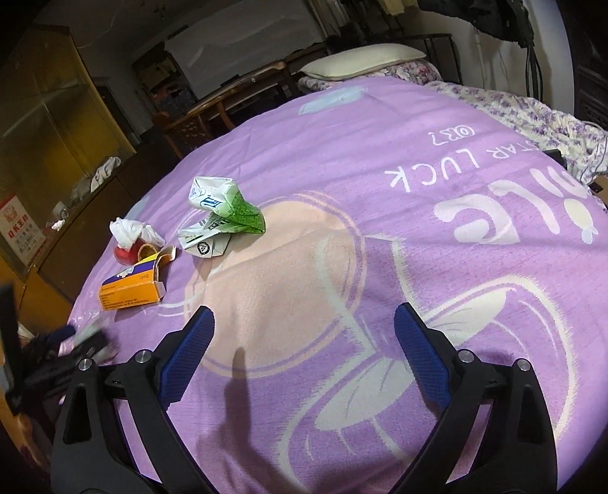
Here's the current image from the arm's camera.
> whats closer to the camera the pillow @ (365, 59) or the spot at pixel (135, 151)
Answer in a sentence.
Between the pillow @ (365, 59) and the spot at pixel (135, 151), the lens is nearest to the pillow @ (365, 59).
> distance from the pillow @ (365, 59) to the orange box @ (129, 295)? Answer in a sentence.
In the real scene, the pillow @ (365, 59) and the orange box @ (129, 295) are separated by 138.5 centimetres, point to point.
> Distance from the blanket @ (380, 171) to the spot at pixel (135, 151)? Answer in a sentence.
The vector from the spot at pixel (135, 151) to the blanket @ (380, 171) has a length of 161.8 centimetres.
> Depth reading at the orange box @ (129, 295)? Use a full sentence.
The distance between the camera and the orange box @ (129, 295) comes out to 19.2 centimetres.
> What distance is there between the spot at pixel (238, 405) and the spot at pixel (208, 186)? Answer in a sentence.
As the crow flies, the spot at pixel (238, 405) to the spot at pixel (208, 186) is 16.9 centimetres.
